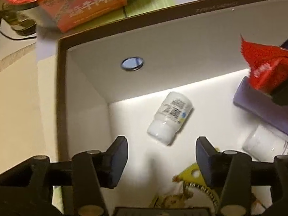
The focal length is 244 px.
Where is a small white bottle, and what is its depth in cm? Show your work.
Position in the image: (171, 118)
Edge pixels: (157, 140), (184, 95)
Apparent span = sqrt((184 - 157)**2 + (140 - 95)**2) = 52 px
Real span ~ 5.5 cm
Distance from the camera = focal length * real span / apparent span = 244 * 5.5 / 52 = 25.8 cm
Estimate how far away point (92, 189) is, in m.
0.074
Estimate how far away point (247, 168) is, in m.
0.088
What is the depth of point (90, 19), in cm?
31.4
